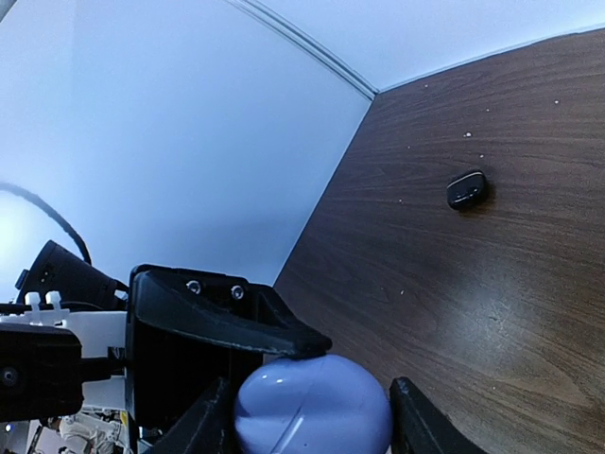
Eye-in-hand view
How far does the camera sit from the spot at pixel x=556, y=153?
A) 73.6 centimeters B) 37.0 centimeters C) 26.3 centimeters D) 52.2 centimeters
C
Camera distance of the spot at pixel x=174, y=309?
A) 22.7 centimeters B) 10.5 centimeters C) 4.9 centimeters
B
What depth would a depth sensor at the camera report for the spot at pixel x=422, y=163?
A) 88.4 centimeters B) 168.2 centimeters C) 24.4 centimeters D) 46.5 centimeters
D
